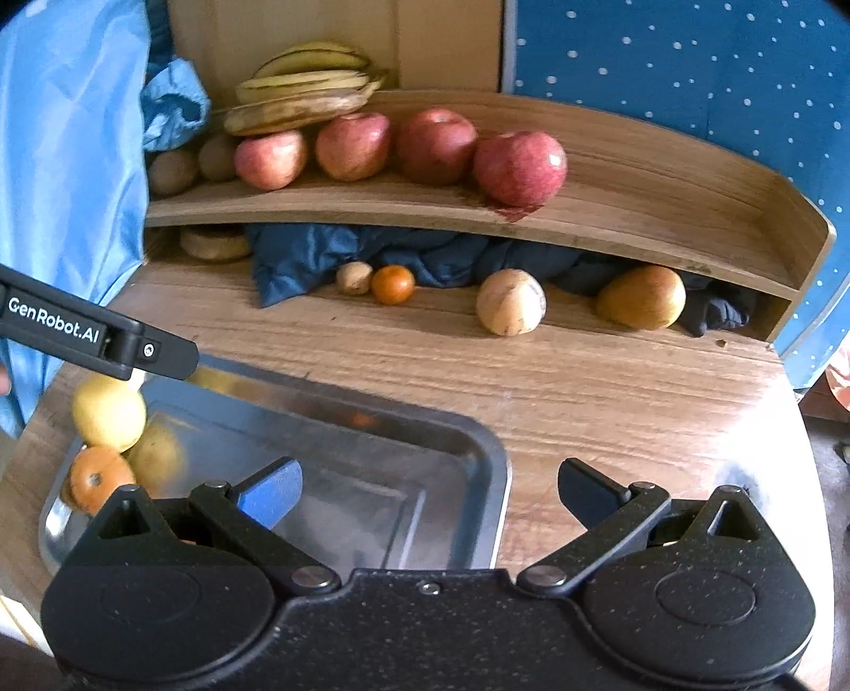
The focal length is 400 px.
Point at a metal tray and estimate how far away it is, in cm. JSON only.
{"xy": [405, 486], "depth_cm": 21.9}
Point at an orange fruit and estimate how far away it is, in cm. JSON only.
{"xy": [393, 284], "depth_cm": 29.7}
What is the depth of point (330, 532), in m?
0.201
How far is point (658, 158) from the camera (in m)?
0.284
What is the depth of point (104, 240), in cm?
27.1
